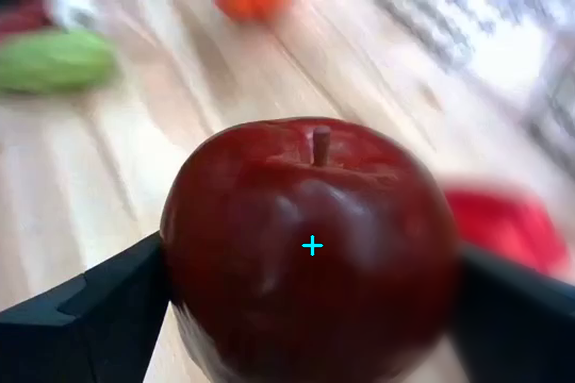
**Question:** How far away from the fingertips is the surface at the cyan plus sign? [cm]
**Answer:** 4.4 centimetres.

